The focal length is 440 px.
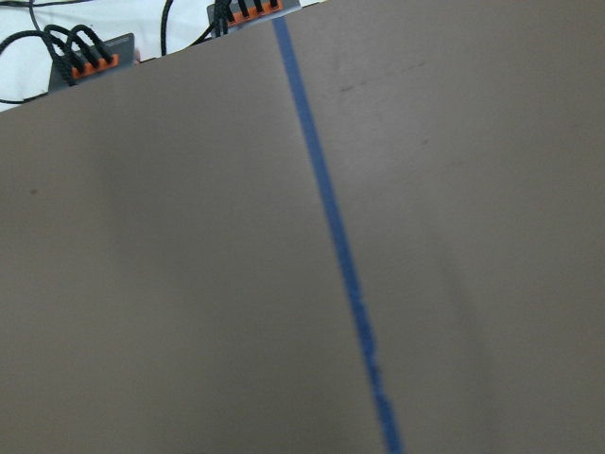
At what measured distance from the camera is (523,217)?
29.2 cm

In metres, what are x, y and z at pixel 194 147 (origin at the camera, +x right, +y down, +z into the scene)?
(-0.083, -0.059, 0.331)

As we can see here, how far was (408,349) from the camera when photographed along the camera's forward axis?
0.282 metres

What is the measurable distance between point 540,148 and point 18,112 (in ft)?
1.319

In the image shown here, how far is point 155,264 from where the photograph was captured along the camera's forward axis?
1.028 ft

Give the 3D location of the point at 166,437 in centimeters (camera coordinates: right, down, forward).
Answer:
(-9.0, 13.9, 28.6)

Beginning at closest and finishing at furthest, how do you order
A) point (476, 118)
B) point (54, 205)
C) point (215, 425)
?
point (215, 425) → point (476, 118) → point (54, 205)

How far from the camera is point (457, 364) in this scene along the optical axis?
27.7 centimetres

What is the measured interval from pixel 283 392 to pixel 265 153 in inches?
6.57

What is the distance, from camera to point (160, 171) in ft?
1.081

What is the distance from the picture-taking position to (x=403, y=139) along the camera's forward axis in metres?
0.314

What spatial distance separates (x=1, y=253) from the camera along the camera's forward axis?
328 millimetres

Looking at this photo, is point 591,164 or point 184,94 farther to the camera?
point 184,94

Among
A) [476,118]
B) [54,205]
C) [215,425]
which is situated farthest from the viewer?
[54,205]

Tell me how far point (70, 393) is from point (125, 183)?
0.153m

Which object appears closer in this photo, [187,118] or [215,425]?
[215,425]

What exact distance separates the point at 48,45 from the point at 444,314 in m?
0.424

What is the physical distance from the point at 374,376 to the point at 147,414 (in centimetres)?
15.2

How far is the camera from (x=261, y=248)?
30.8 centimetres

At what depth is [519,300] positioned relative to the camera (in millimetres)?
281

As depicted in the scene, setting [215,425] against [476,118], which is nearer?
[215,425]

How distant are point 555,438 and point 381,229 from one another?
16.4cm

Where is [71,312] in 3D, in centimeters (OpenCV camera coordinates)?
(-16.6, 6.2, 31.2)
